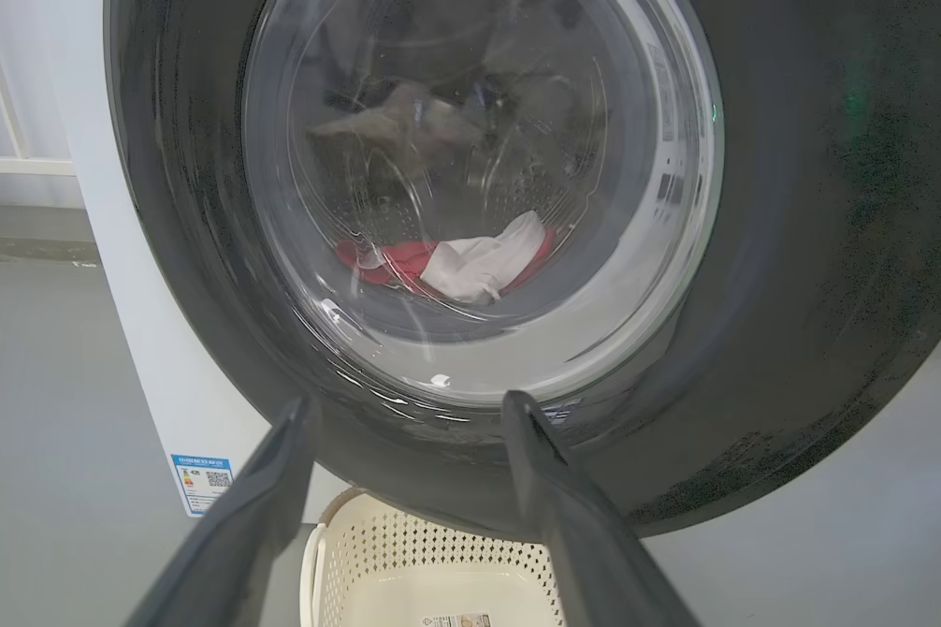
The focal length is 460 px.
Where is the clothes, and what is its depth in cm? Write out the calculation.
Pixel: (464, 267)
Edge pixels: (364, 279), (548, 250)
Apparent span = sqrt((548 - 364)**2 + (279 - 250)**2) = 186 px
Real span ~ 18.6 cm
Depth = focal length * real span / apparent span = 460 * 18.6 / 186 = 46.0 cm
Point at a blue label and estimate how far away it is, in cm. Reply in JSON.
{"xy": [203, 482], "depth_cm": 53.2}
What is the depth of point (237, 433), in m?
0.49
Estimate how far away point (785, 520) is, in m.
0.64
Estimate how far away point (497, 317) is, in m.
0.43
